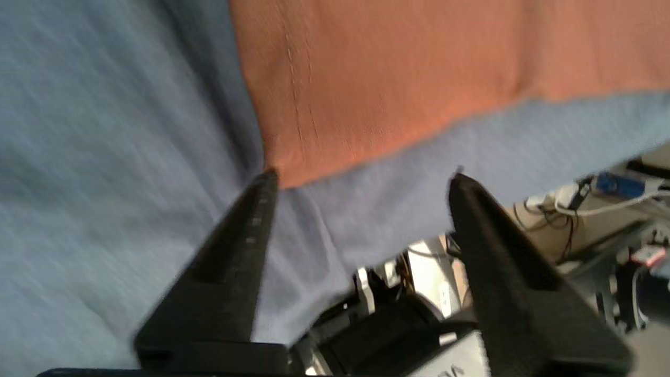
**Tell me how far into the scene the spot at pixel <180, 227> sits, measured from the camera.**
About 0.140 m.

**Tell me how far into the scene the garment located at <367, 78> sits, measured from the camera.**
About 0.135 m.

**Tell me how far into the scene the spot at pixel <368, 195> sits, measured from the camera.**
About 0.175 m.

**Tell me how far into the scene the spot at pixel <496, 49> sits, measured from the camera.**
About 0.160 m.

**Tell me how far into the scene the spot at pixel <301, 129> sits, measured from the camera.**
About 0.131 m.

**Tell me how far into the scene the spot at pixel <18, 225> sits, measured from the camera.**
About 0.110 m.

